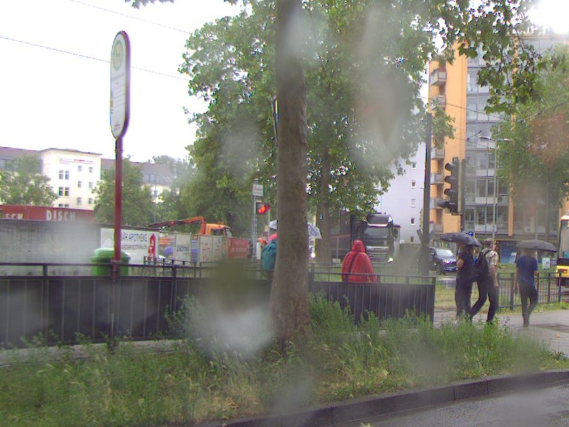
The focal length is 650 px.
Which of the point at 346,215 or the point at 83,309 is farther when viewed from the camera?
the point at 346,215

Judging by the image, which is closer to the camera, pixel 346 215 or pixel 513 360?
pixel 513 360

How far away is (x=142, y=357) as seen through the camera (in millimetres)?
6903

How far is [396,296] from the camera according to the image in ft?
34.4

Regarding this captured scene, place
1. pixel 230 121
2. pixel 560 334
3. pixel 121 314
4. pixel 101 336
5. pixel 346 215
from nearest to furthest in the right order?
1. pixel 101 336
2. pixel 121 314
3. pixel 560 334
4. pixel 230 121
5. pixel 346 215

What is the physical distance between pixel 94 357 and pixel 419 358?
3.58 metres

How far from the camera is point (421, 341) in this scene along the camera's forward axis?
798cm

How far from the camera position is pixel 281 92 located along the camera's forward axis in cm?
729

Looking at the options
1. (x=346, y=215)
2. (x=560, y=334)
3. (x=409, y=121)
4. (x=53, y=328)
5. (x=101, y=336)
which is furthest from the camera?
(x=346, y=215)

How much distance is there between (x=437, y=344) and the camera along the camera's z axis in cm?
801

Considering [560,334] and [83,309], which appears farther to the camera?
[560,334]

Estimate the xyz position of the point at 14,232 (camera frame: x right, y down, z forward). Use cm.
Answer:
(-703, 51, 1822)

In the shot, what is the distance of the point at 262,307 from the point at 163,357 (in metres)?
1.17

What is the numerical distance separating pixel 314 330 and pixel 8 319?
318 centimetres

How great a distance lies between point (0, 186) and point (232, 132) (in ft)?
108

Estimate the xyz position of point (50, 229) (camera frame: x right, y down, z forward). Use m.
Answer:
(-6.44, 0.46, 19.13)

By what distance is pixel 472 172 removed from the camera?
215 feet

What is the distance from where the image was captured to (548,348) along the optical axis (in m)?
8.38

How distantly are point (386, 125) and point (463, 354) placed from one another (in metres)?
23.3

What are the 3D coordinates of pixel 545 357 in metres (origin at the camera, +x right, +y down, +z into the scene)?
(3.41, 1.81, 8.01)

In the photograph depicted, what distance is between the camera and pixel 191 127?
2935cm

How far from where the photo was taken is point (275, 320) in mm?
7004

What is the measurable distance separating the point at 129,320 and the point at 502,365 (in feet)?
14.6
